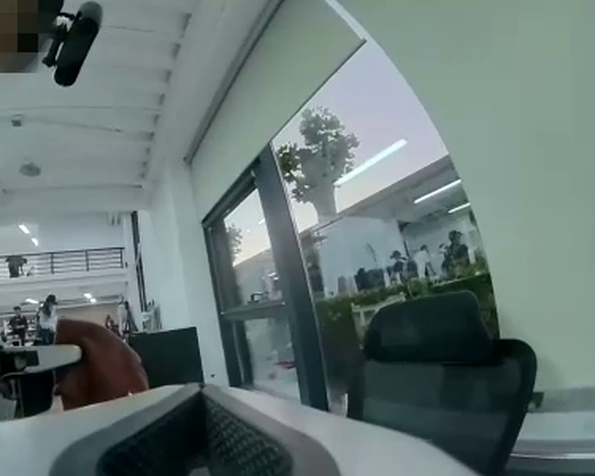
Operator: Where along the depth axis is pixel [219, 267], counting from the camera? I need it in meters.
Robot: 1.965 meters
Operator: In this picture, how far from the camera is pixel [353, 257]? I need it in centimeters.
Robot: 108.4 centimeters
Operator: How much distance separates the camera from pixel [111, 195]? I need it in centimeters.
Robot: 245.5 centimeters
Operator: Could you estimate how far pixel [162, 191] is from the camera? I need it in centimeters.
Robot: 219.2 centimeters
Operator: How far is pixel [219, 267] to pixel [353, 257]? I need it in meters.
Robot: 1.264 meters
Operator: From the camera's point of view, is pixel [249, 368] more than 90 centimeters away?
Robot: yes
